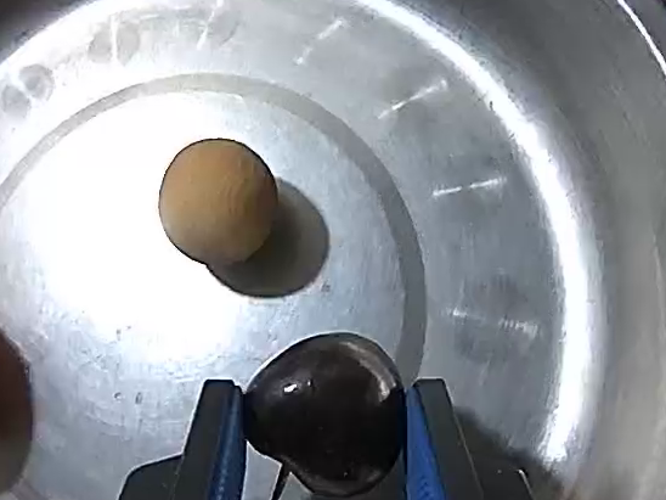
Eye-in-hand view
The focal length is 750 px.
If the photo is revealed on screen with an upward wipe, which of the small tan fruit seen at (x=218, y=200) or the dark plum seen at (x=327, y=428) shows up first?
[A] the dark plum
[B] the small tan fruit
[A] the dark plum
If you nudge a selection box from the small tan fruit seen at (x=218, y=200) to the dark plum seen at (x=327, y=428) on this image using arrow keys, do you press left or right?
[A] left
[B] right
[B] right
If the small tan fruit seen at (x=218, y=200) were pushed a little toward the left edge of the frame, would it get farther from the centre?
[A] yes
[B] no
[A] yes
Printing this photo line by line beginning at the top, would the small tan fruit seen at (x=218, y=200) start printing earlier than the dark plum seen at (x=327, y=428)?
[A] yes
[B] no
[A] yes
